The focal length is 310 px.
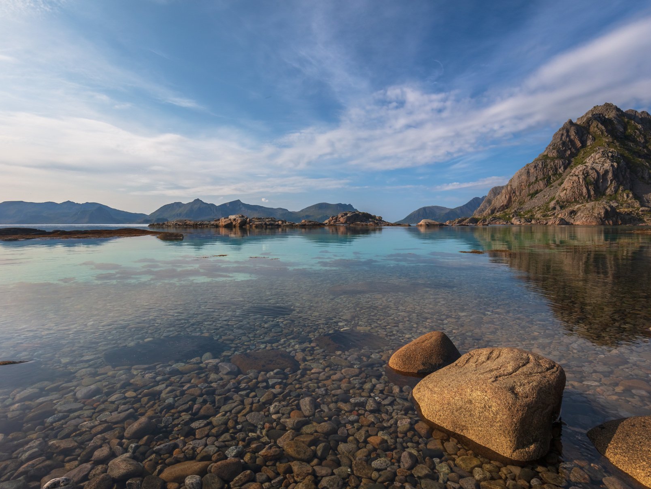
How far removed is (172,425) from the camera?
8229 millimetres

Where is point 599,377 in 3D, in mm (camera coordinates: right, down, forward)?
(9292, 4504, 10006)

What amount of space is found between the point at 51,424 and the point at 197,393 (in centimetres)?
344

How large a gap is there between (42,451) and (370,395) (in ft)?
26.6

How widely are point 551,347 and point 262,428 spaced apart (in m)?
12.0

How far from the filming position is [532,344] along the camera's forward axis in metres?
12.9

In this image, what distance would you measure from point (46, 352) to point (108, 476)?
366 inches

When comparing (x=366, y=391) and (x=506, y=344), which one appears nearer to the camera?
(x=366, y=391)

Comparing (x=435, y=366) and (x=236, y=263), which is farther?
(x=236, y=263)

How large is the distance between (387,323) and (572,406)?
865cm

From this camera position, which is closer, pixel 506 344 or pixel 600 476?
pixel 600 476

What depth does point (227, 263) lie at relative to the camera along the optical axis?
1592 inches

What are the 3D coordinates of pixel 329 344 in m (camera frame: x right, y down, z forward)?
(0.19, 4.43, 13.65)

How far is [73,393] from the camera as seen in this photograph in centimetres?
981

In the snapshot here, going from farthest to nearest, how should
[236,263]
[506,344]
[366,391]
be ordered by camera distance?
[236,263], [506,344], [366,391]

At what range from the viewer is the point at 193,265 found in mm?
39014

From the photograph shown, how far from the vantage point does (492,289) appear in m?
23.8

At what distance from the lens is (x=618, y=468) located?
6283mm

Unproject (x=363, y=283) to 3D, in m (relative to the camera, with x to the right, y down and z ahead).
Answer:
(3.36, 3.52, 27.04)

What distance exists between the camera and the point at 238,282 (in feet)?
91.9

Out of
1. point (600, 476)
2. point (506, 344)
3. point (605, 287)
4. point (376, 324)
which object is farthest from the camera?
point (605, 287)

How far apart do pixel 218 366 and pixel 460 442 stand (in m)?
8.42

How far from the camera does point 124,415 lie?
8.63 meters
